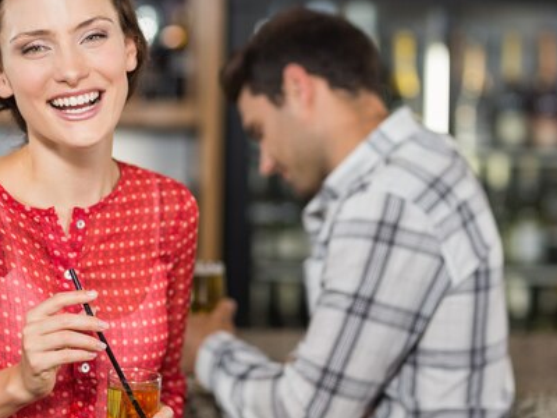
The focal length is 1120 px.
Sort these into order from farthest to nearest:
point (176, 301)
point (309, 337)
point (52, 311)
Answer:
1. point (309, 337)
2. point (176, 301)
3. point (52, 311)

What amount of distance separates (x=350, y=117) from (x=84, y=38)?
742 millimetres

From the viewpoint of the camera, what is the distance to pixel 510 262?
4.11 m

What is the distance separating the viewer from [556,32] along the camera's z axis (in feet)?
13.4

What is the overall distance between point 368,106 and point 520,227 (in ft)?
7.93

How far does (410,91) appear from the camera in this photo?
4.08 meters

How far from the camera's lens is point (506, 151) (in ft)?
13.4

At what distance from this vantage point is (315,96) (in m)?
1.85

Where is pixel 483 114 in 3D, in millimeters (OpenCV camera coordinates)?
(753, -345, 4140)

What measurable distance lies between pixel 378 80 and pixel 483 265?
15.1 inches

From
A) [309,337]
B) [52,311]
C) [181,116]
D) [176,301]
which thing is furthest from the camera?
[181,116]

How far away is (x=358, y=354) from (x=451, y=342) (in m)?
0.15

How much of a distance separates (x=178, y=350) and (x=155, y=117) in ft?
7.98

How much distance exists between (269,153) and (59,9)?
0.83 meters

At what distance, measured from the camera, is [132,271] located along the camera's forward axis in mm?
1248

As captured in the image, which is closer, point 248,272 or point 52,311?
point 52,311

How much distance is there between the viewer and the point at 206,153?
12.2 feet

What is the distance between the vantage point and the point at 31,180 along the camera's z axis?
3.98 ft

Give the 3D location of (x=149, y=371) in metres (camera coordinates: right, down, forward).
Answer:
(-0.14, 0.17, 1.18)

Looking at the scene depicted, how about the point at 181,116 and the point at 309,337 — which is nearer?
the point at 309,337

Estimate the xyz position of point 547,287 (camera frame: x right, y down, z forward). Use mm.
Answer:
(997, 291, 4193)

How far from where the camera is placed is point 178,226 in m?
1.31

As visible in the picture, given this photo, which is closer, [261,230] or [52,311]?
[52,311]
